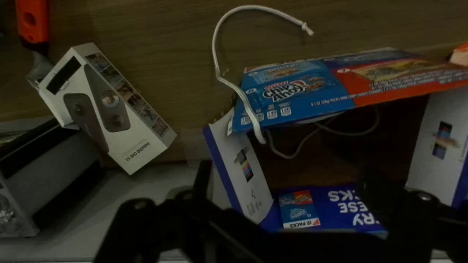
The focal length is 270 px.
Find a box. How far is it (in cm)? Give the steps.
Position in the image: (95, 102)
Opposite edges: (57, 63), (148, 161)
Size in pixels = √((148 − 57)² + (161 − 63)²) = 134 px
Real size ≈ 22.8 cm
Distance = focal length × real size / size in pixels = 270 × 22.8 / 134 = 45.9 cm
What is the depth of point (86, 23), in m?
0.479
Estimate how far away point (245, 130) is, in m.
0.274
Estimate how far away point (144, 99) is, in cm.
52.5
